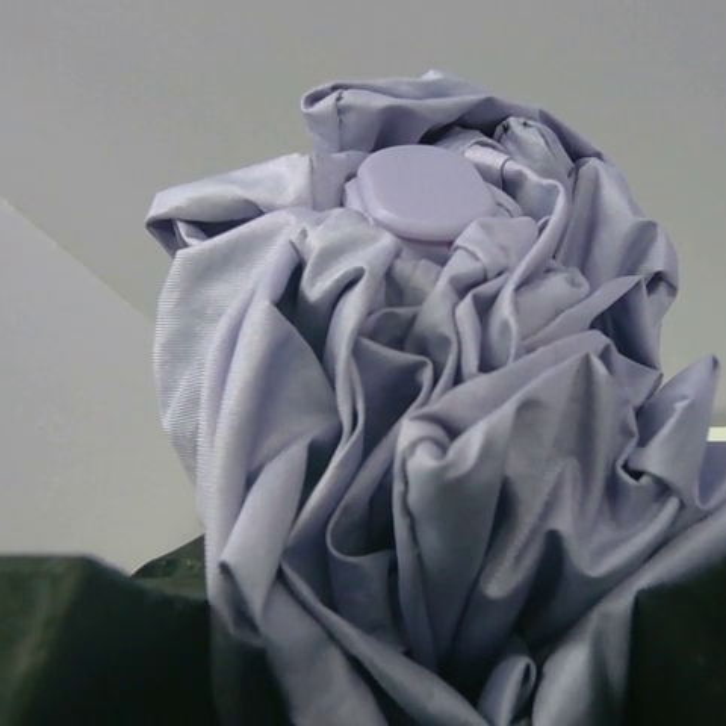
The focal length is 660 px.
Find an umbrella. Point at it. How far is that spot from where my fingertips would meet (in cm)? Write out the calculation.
Where the fingertips would meet: pixel (427, 442), depth ~ 14.9 cm
Umbrella: pixel (462, 472), depth ~ 6.4 cm
Ahead = object depth - fingertip depth = 6.4 - 14.9 = -8.5 cm
Right of the fingertips ~ 0.5 cm
Down from the fingertips ~ -0.8 cm
Total distance = sqrt(ahead**2 + right**2 + down**2) = sqrt((-8.5)**2 + 0.5**2 + (-0.8)**2) = 8.6 cm
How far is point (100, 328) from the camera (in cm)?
84.5
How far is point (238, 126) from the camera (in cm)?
57.4
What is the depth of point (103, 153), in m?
0.66
